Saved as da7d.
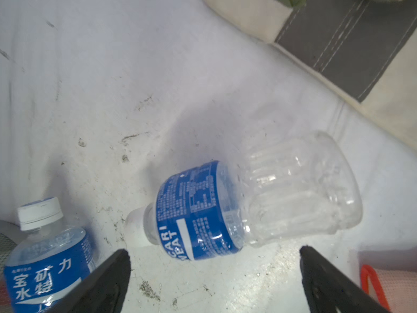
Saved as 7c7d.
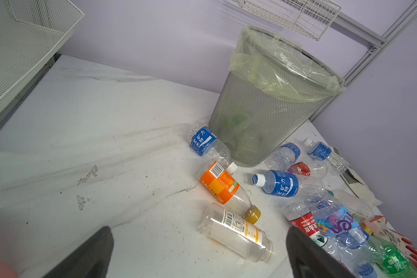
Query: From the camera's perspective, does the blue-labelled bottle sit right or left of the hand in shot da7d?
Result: left
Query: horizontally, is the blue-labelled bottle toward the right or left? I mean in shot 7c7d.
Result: right
